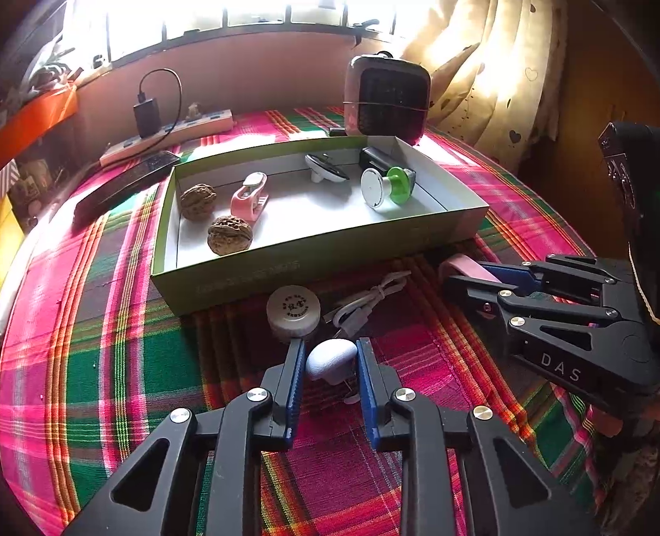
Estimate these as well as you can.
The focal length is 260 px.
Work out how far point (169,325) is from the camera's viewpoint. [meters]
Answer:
0.129 m
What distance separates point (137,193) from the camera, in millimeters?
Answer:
229 mm
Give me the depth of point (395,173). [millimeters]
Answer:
210 mm
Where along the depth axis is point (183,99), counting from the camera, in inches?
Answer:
15.8 in
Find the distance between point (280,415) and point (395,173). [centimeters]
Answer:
20.4 cm
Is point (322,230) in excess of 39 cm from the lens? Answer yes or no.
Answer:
no
